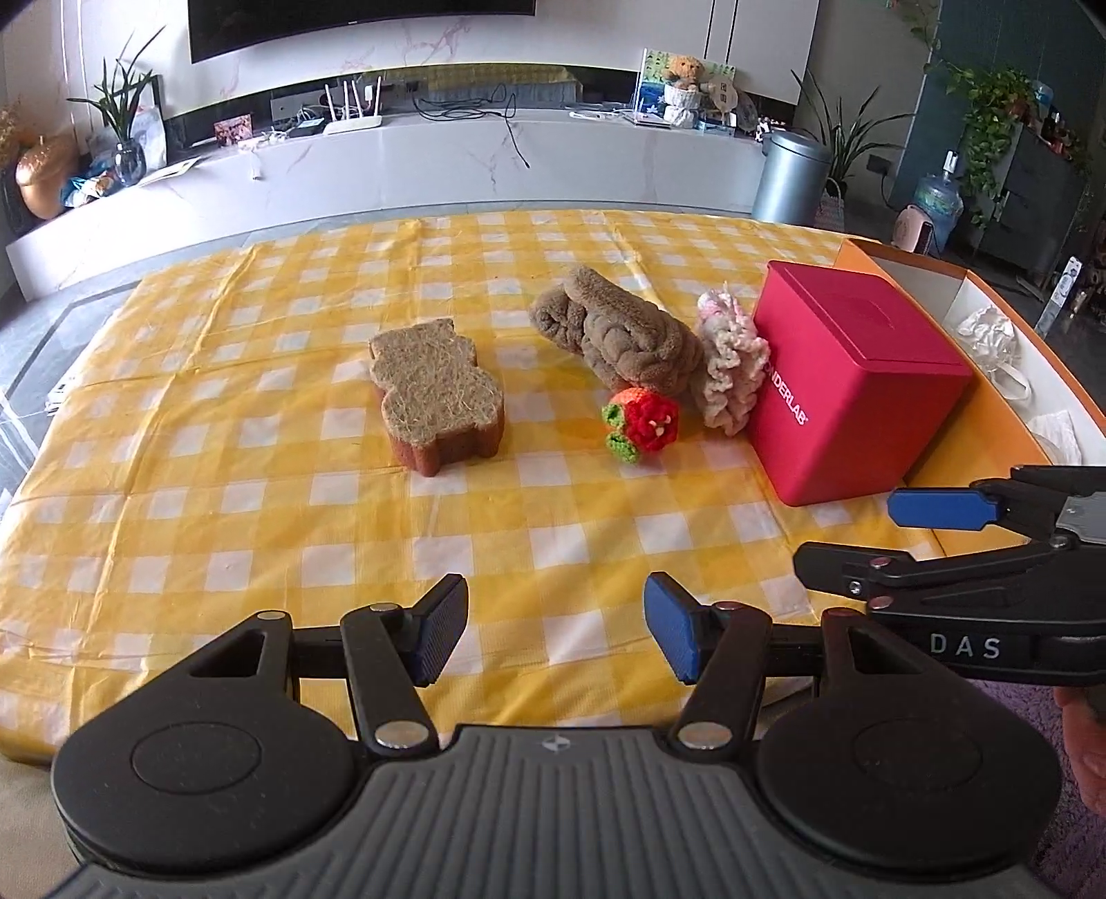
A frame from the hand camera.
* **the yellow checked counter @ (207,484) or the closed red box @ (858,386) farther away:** yellow checked counter
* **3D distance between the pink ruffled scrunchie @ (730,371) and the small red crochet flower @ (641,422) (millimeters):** 77
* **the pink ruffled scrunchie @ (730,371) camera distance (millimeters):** 325
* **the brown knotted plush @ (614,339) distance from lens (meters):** 0.315
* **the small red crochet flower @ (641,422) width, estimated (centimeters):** 4.6
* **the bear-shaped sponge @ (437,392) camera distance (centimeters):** 31.9
